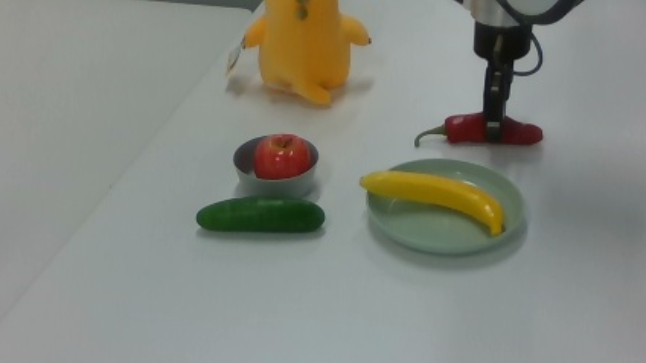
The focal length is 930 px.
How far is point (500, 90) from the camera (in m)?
1.229
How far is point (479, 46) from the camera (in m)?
1.244
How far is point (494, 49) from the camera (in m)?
1.228
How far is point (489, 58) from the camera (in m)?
1.238
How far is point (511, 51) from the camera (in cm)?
122.5
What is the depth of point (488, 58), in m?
1.240
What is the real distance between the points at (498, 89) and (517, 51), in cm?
5.5
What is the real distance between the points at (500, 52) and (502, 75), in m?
0.033
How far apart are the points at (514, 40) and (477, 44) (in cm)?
5.0
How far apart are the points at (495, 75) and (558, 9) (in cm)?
20.5
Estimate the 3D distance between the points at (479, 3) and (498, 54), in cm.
7.4
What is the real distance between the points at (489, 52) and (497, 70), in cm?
2.8
